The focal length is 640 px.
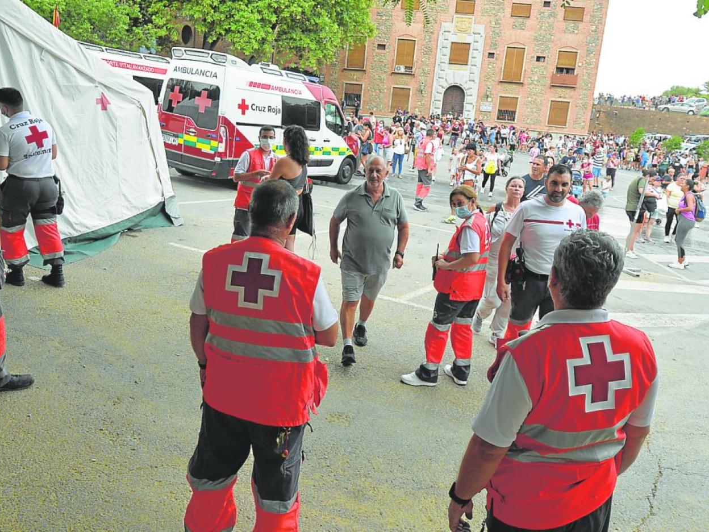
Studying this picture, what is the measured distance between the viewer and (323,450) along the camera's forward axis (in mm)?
4016

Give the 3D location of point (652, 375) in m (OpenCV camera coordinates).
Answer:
(0.98, 0.36, 2.23)

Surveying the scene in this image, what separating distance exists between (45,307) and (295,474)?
4.07m

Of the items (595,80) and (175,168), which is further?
(595,80)

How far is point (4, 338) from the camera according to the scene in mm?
4053

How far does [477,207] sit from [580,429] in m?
3.62

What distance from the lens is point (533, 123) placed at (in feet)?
154

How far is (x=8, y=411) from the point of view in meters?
3.87

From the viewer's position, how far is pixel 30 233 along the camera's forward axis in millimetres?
6986

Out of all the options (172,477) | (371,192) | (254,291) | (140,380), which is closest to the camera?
(254,291)

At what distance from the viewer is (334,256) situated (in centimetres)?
573

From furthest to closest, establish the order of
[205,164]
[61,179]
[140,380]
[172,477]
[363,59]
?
[363,59], [205,164], [61,179], [140,380], [172,477]

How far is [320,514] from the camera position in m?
3.38

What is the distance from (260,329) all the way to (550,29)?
154 ft

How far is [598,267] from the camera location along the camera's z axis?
2131 millimetres

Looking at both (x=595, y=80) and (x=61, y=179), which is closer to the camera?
(x=61, y=179)

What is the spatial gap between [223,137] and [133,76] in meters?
2.81

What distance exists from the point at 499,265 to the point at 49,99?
520 centimetres

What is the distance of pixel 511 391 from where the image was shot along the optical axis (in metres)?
2.08

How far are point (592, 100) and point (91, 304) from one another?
46.6m

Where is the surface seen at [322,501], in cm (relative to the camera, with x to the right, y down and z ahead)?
(-18, 128, 350)

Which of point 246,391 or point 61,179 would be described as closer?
point 246,391

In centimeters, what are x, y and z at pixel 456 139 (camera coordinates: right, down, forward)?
(548, -689, 3583)
